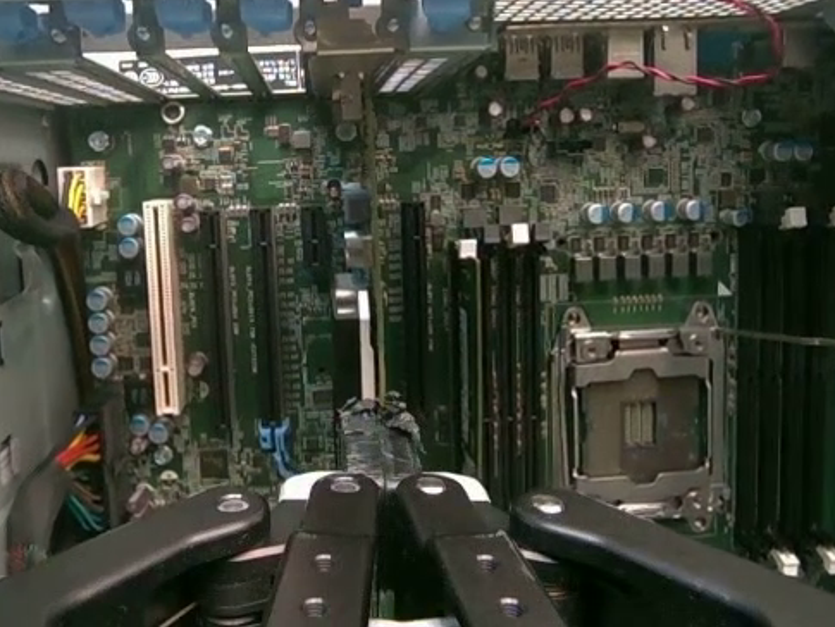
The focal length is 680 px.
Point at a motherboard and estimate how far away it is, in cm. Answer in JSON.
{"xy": [472, 260], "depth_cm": 25.8}
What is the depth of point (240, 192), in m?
0.277
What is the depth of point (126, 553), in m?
0.087
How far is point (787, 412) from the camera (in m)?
0.291
